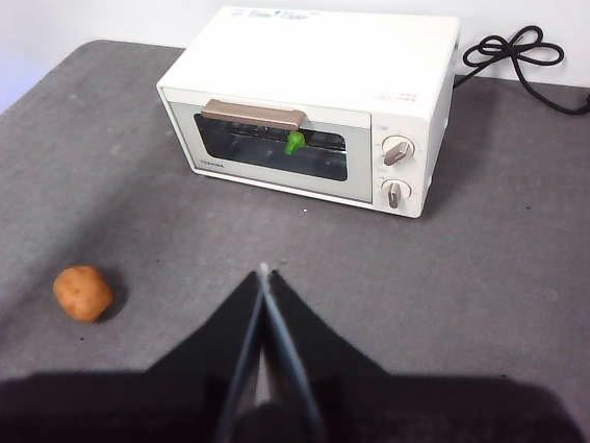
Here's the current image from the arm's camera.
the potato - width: 8.3 cm
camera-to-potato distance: 61.3 cm
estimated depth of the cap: 62.5 cm
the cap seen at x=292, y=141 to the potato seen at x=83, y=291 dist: 33.7 cm
